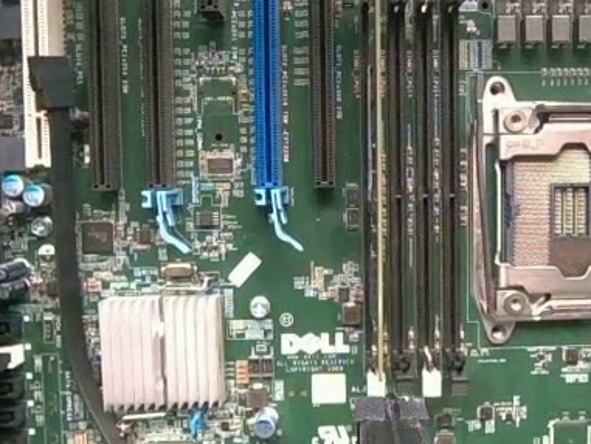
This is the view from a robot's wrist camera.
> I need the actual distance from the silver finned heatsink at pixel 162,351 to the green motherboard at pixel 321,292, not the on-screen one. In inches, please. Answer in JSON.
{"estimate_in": 2.5}
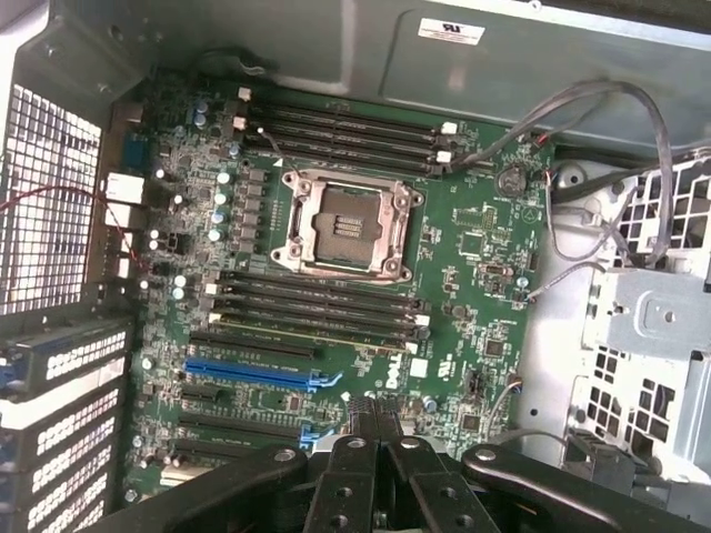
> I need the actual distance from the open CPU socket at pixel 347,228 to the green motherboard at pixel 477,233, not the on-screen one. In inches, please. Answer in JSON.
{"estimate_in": 3.8}
